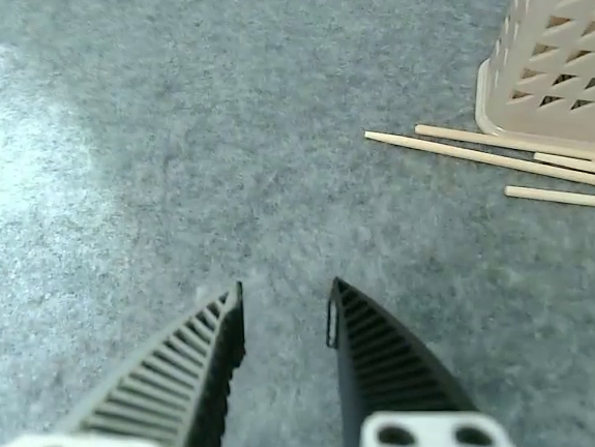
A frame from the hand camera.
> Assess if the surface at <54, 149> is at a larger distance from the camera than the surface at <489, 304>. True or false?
true
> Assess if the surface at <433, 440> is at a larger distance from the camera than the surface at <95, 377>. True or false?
false
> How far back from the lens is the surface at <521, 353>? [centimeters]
19.7
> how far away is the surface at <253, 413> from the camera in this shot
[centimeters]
19.4
